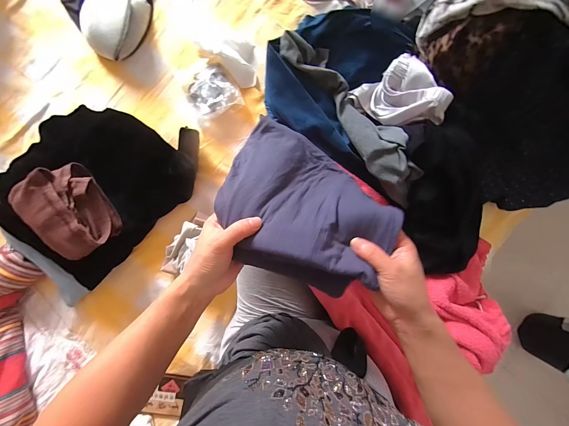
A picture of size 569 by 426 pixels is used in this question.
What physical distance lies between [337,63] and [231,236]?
0.443m

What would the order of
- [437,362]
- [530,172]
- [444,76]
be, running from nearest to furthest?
[437,362] < [444,76] < [530,172]

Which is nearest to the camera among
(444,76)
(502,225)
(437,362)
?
(437,362)

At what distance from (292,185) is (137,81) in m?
0.453

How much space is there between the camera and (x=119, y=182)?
0.495 meters

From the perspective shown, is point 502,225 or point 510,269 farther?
point 510,269

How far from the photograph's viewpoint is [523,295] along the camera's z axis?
44.88 inches

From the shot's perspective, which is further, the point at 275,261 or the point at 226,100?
the point at 226,100

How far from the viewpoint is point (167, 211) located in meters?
0.538

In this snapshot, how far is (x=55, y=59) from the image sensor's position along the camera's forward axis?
56.4 cm

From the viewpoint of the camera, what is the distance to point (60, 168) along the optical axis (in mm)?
449

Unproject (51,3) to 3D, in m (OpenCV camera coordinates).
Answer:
(-0.503, -0.454, 0.559)

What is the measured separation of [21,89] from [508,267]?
5.917ft

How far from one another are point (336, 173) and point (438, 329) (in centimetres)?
24.4

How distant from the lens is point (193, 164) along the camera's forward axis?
527mm

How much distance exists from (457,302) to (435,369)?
12.20 inches

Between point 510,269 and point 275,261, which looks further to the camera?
point 510,269

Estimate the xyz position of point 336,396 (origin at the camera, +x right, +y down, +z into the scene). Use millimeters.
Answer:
(55, 194, 274)

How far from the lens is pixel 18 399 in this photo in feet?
1.466

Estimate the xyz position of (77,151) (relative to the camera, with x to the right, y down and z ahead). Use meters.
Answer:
(-0.377, -0.112, 0.470)

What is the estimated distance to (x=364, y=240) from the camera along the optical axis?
314mm

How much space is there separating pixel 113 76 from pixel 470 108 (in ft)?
2.357

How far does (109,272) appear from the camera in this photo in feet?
1.690
